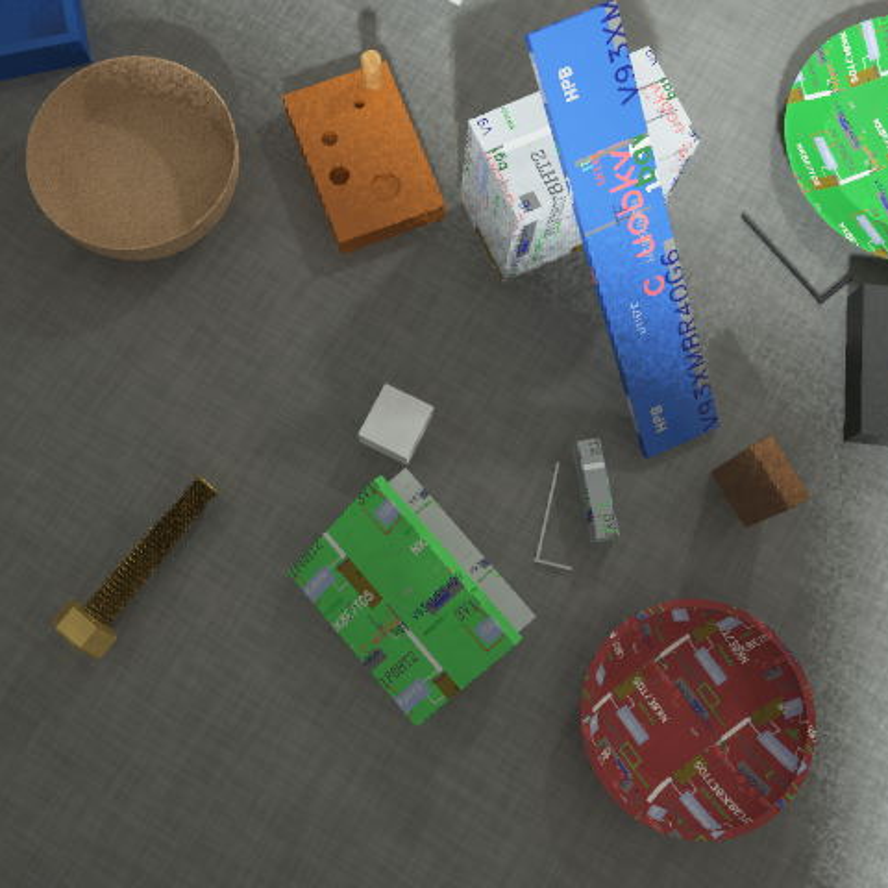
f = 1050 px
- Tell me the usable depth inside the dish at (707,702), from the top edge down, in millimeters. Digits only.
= 26
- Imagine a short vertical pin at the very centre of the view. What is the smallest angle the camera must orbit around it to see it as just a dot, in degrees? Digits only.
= 12
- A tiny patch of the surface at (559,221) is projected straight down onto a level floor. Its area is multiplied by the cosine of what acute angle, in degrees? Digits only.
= 90
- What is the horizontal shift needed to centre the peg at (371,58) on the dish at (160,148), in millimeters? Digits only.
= 155
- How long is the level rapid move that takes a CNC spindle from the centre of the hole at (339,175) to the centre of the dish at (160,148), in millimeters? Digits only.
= 123
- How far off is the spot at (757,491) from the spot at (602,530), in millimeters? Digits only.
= 88
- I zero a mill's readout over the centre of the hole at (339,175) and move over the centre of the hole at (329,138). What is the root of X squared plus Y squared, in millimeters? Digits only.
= 26
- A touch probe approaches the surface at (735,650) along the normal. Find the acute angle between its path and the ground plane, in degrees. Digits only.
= 49
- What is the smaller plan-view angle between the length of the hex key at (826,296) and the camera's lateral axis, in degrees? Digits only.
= 51
